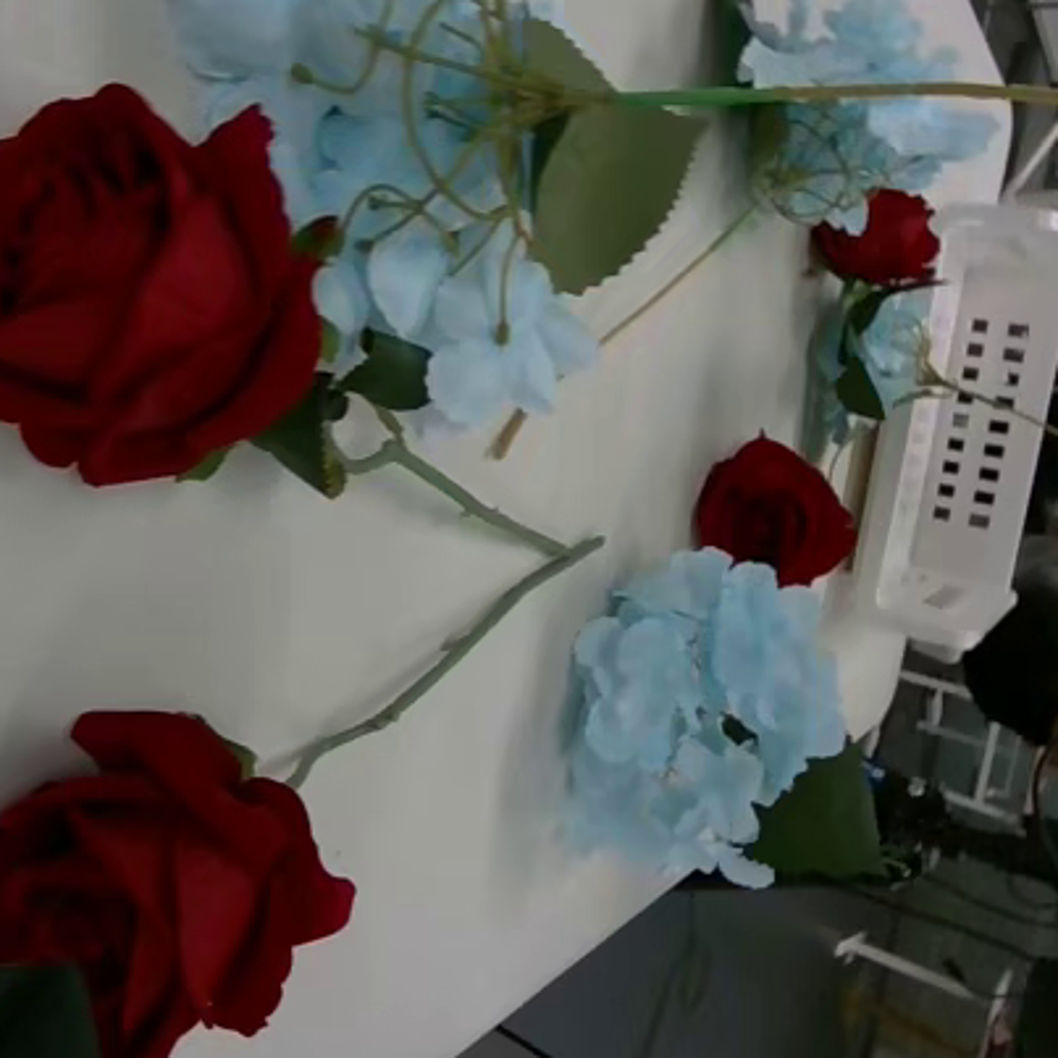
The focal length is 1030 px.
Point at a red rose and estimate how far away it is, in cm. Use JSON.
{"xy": [169, 888], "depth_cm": 24.5}
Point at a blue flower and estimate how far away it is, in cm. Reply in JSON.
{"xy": [694, 697], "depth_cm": 49.5}
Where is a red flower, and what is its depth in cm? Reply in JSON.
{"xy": [760, 502], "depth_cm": 58.6}
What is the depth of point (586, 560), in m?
0.504
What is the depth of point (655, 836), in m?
0.500
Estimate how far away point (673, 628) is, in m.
0.498
